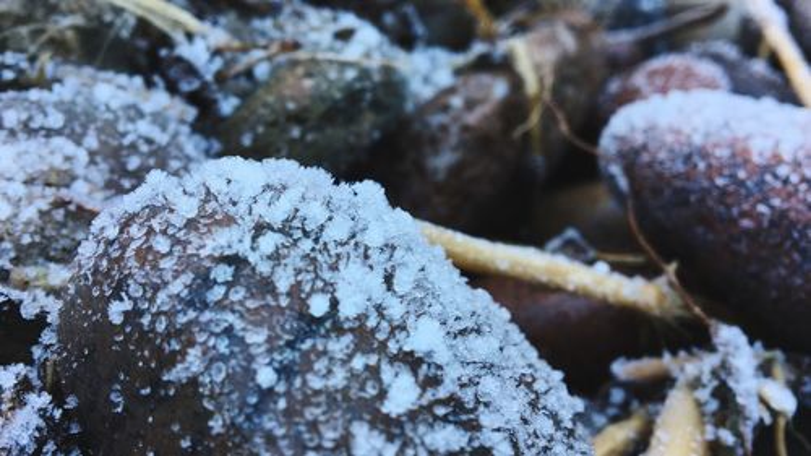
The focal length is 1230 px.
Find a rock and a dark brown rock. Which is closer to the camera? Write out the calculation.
Rock: pixel (292, 328), depth ≈ 12.7 cm
Dark brown rock: pixel (317, 112), depth ≈ 18.8 cm
Depths: 12.7 < 18.8
Answer: rock
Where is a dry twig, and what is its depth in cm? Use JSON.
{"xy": [553, 271], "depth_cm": 17.4}
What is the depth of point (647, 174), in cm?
17.8
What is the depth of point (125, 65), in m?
0.183
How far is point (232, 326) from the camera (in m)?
0.127
